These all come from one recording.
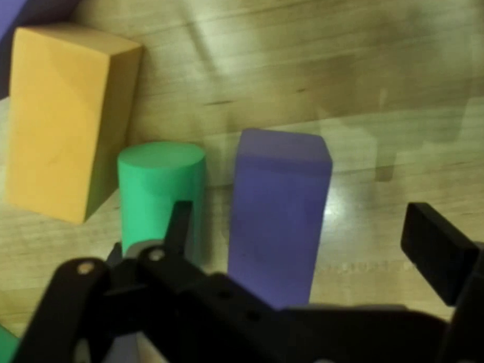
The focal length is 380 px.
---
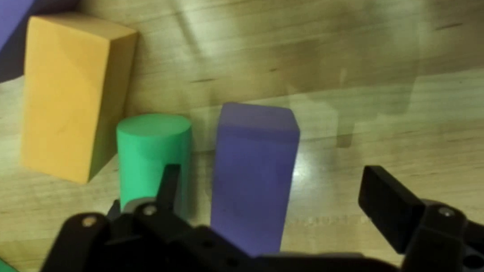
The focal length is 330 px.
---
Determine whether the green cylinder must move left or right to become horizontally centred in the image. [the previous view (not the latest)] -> Right
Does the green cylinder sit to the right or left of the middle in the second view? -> Left
